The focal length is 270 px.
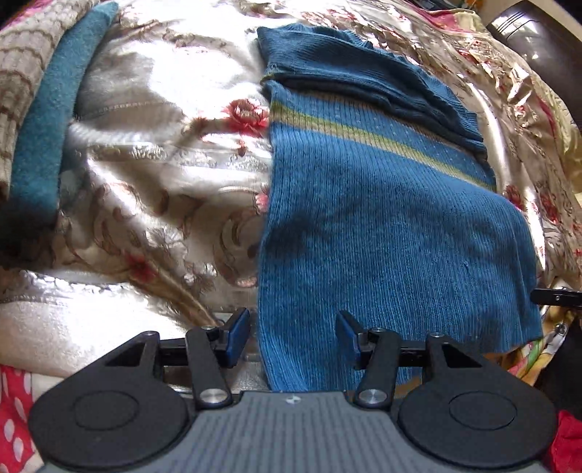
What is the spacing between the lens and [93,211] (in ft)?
0.446

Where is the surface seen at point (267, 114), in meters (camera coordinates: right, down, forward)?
(-0.022, -0.121, 0.215)

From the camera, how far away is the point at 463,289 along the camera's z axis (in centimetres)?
19.4

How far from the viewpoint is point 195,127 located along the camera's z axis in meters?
0.177

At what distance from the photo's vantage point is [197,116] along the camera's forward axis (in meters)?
0.181

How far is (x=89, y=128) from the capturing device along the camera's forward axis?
0.154 meters

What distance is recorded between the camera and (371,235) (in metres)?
0.190

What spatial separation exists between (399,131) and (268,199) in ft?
0.584

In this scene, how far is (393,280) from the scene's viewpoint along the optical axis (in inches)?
7.20

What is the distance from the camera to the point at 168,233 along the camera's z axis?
0.147 m

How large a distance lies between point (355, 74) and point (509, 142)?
0.385 metres

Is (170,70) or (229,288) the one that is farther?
(170,70)

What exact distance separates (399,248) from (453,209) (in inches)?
3.09

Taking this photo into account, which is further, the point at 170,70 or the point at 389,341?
the point at 170,70

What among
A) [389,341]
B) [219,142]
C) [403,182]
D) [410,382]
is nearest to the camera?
[389,341]

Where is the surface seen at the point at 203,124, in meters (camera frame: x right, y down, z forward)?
(-0.067, -0.097, 0.181)

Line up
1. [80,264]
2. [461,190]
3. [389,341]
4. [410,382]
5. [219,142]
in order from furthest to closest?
[461,190], [219,142], [410,382], [80,264], [389,341]

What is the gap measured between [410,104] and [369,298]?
24.2 cm

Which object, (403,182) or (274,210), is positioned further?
(403,182)

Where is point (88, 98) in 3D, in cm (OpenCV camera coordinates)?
(-18.4, -14.0, 16.1)

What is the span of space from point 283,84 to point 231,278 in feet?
0.646

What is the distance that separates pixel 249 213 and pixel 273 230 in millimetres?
20

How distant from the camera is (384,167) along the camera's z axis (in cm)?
20.9
